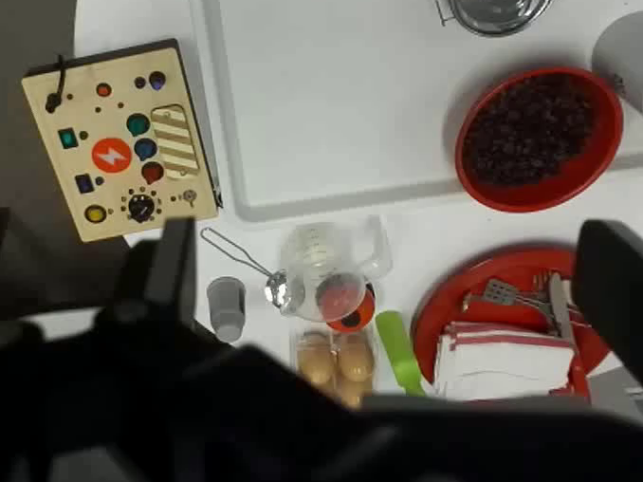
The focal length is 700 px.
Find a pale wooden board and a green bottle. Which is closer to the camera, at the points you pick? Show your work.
Pale wooden board: pixel (88, 129), depth ≈ 70.8 cm
Green bottle: pixel (397, 347), depth ≈ 81.6 cm
Comparison: 70.8 < 81.6
Answer: pale wooden board
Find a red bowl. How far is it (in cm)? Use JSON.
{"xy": [596, 157], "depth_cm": 69.9}
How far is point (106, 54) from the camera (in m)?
0.682
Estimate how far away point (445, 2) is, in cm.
66.2
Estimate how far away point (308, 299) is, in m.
0.794
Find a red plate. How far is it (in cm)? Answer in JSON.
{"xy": [448, 297], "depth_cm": 82.3}
